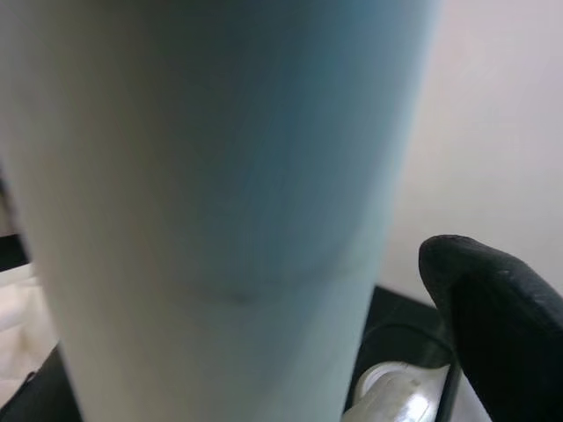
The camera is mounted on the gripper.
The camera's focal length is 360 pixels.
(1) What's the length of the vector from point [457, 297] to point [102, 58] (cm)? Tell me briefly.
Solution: The estimated distance from point [102, 58] to point [457, 297] is 9.2 cm.
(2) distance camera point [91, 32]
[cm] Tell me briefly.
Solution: In camera coordinates, point [91, 32] has a depth of 7.7 cm.
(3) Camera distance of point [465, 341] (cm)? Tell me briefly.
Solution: Measured from the camera, point [465, 341] is 7.5 cm away.
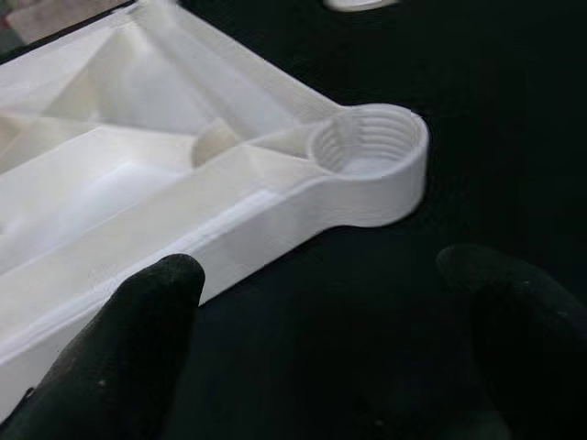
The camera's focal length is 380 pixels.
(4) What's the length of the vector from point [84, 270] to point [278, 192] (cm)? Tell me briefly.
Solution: The estimated distance from point [278, 192] to point [84, 270] is 9.9 cm.
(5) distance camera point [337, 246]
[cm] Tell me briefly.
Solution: In camera coordinates, point [337, 246] has a depth of 17.8 cm.
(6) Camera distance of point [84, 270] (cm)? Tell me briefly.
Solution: Measured from the camera, point [84, 270] is 17.7 cm away.
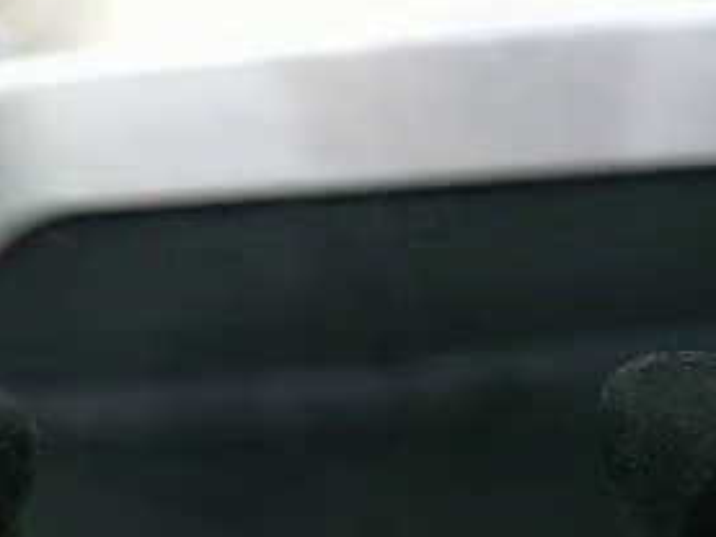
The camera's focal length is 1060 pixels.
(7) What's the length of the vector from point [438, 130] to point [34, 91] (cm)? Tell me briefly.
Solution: The estimated distance from point [34, 91] to point [438, 130] is 7.3 cm.
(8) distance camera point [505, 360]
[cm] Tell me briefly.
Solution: In camera coordinates, point [505, 360] has a depth of 17.9 cm.
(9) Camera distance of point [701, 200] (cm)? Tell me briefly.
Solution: Measured from the camera, point [701, 200] is 20.8 cm away.
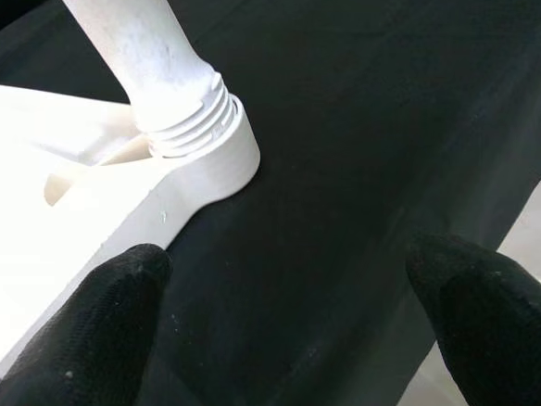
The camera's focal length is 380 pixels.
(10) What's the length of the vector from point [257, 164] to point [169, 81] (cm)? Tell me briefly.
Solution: The estimated distance from point [169, 81] to point [257, 164] is 7.6 cm.
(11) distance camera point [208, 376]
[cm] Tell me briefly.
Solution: In camera coordinates, point [208, 376] has a depth of 17.5 cm.
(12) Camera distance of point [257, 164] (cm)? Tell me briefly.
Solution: Measured from the camera, point [257, 164] is 23.9 cm away.
